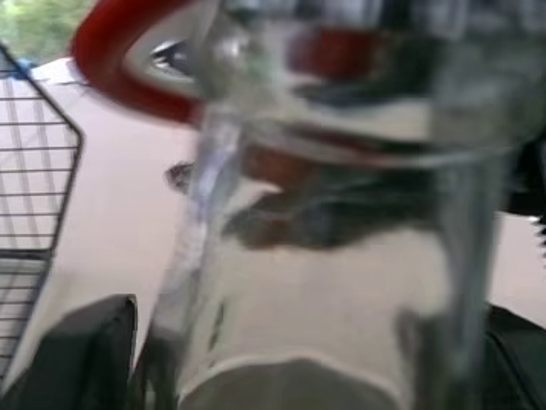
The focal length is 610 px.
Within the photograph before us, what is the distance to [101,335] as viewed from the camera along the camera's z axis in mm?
78

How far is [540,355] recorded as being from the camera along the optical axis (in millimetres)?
76

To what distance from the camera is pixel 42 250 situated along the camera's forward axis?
31.3 centimetres

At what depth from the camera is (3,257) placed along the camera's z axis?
1.013 ft

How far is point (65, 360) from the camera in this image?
7.3 centimetres

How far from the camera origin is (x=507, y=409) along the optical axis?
0.072 m

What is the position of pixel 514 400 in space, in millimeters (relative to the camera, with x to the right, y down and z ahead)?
(28, 23, 71)

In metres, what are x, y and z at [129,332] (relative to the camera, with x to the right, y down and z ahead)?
(-0.022, 0.019, 0.089)

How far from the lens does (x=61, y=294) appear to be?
28.1 cm

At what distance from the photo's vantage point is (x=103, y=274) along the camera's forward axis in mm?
297

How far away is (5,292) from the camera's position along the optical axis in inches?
11.09
